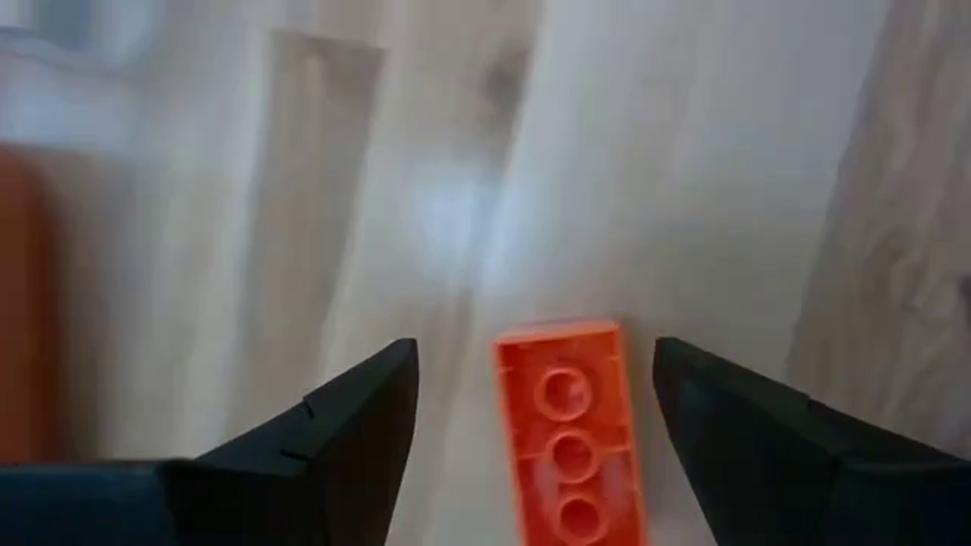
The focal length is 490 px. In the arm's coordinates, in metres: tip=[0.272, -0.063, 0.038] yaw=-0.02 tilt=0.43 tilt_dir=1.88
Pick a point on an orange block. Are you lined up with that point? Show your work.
Orange block: pixel (569, 429)
Going straight down, the gripper lands at: (538, 355)
Error right in the picture: about 0.008 m
Error up in the picture: about -0.018 m
Picture right, in the arm's axes = (cos(yaw), sin(yaw)) = (cos(-0.02), sin(-0.02)) = (1.000, -0.020)
Picture up, in the arm's axes = (-sin(yaw), cos(yaw)) = (0.020, 1.000)
Move = error right * picture right + error up * picture up = 0.008 * (1.000, -0.020) + (-0.018) * (0.020, 1.000) = (0.008, -0.018) m
New position = tip + move = (0.272, -0.063) + (0.008, -0.018) = (0.280, -0.081) m
Length of the move = sqrt(0.008^2 + (-0.018)^2) = 0.01970 m
Lined up (within 0.02 m)? 0.01970 < 0.02, so yes
